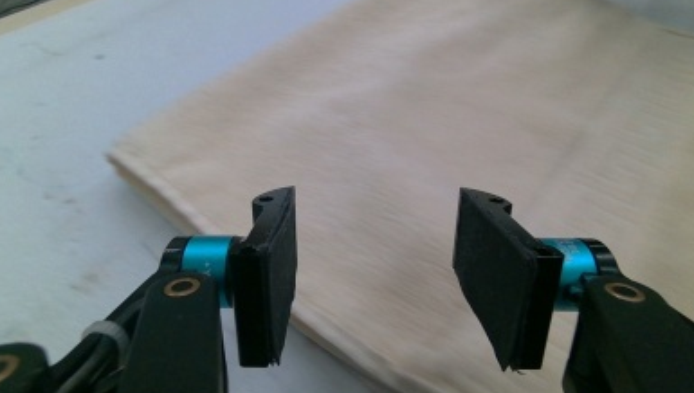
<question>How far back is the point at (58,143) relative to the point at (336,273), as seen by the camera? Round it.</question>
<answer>0.05 m farther.</answer>
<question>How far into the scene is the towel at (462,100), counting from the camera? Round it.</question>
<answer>It's roughly 0.26 m from the lens.</answer>
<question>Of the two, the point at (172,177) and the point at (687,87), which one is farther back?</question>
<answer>The point at (687,87) is the farther one.</answer>
